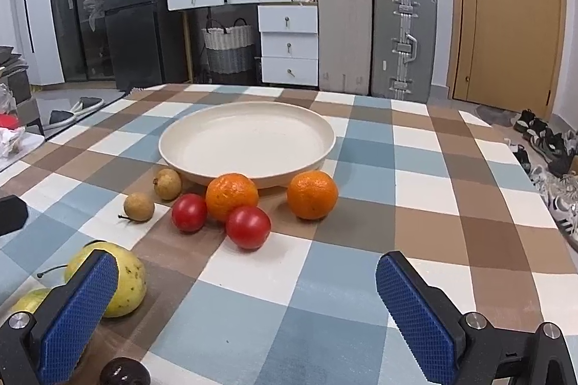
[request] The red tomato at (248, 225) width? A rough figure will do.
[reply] Approximately 0.03 m.
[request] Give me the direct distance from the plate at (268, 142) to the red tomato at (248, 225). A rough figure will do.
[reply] My estimate is 0.18 m.
